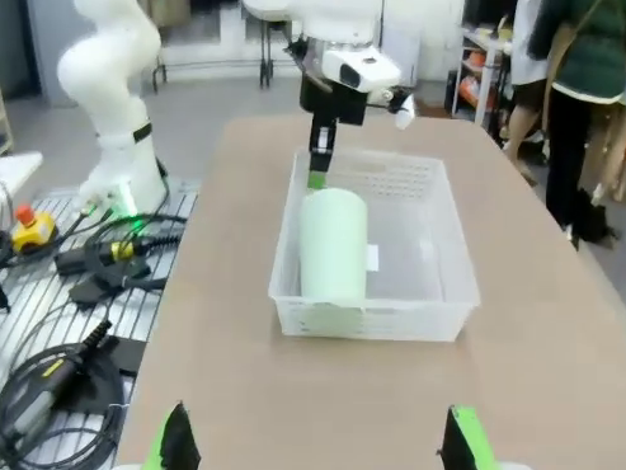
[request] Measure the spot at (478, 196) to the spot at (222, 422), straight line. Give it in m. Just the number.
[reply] 0.558
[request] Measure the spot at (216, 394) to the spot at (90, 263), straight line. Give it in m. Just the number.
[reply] 0.461
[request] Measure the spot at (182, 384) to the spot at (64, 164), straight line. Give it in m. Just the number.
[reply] 2.825
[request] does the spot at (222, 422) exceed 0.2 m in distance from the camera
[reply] Yep.
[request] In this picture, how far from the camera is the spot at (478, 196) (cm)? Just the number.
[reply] 74.7
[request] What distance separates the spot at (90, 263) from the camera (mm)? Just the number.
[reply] 758
